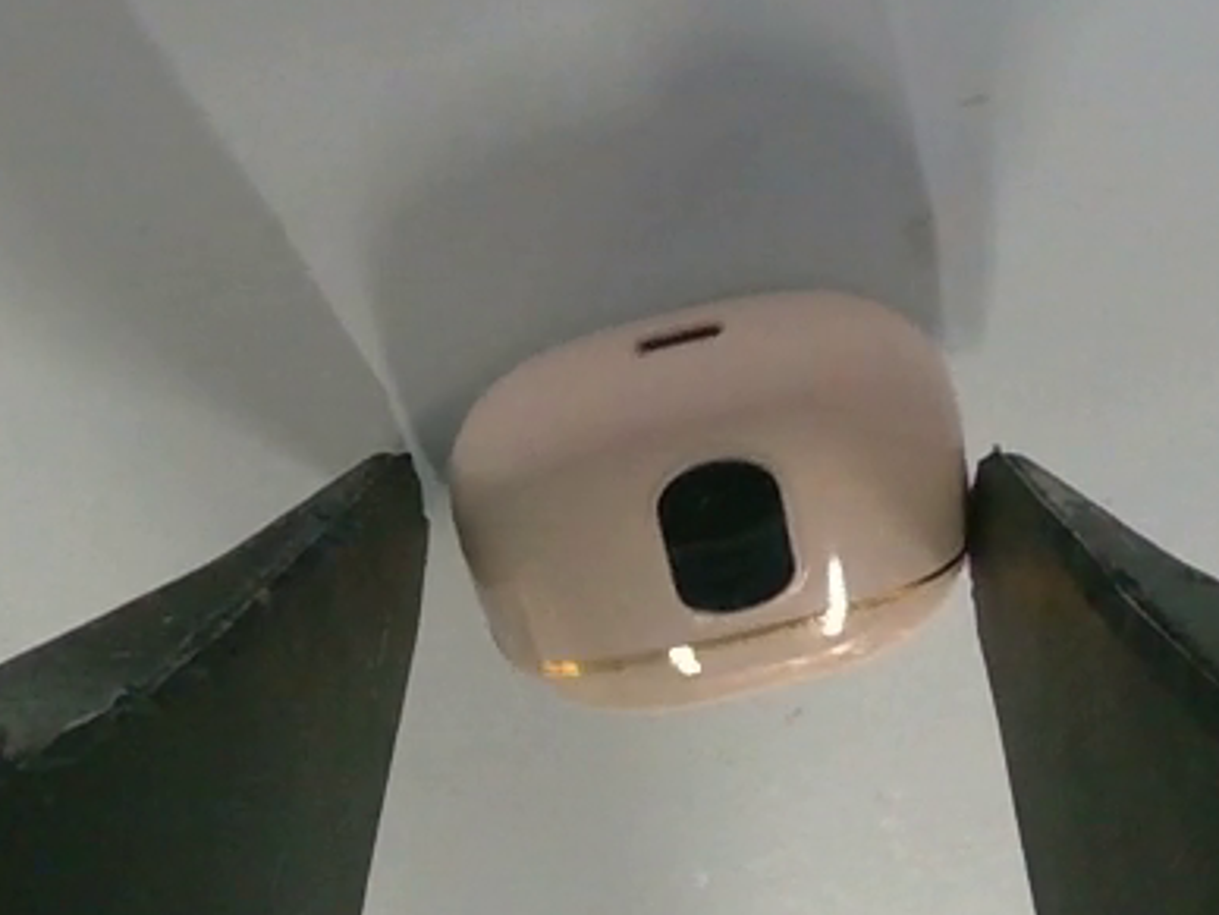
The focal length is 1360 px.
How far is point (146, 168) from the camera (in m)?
0.13
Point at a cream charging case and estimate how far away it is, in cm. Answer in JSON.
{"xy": [711, 460], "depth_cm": 13.3}
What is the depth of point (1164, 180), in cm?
14.7
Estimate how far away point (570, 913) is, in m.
0.20
